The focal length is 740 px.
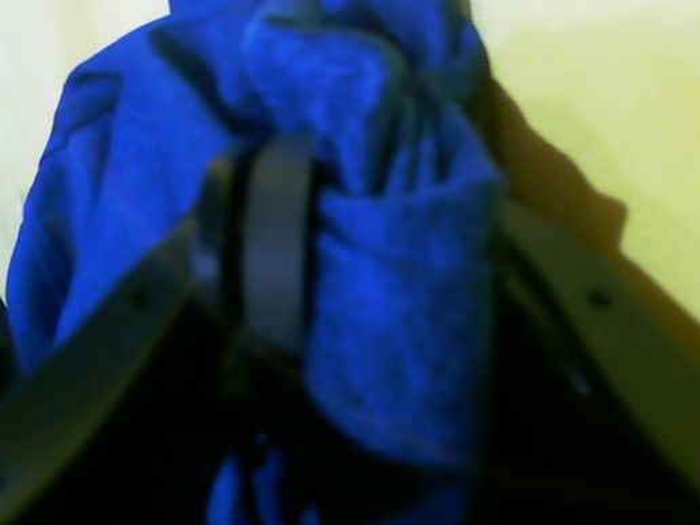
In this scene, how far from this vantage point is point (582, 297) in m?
0.083

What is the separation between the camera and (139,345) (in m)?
0.078

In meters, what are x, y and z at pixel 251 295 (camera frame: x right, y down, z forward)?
(-0.011, 0.004, 0.086)

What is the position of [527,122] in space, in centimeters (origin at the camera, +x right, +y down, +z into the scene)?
(2.9, -2.3, 11.9)

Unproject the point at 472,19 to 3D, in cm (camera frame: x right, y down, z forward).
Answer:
(2.0, -4.0, 11.8)

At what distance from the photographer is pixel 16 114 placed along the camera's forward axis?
366mm

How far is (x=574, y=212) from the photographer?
0.380ft

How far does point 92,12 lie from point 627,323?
0.784ft

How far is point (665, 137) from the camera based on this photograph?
101 mm

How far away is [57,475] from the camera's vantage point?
6.3cm

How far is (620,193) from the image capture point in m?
0.108

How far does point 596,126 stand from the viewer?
0.360 feet

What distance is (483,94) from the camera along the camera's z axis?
0.118 meters
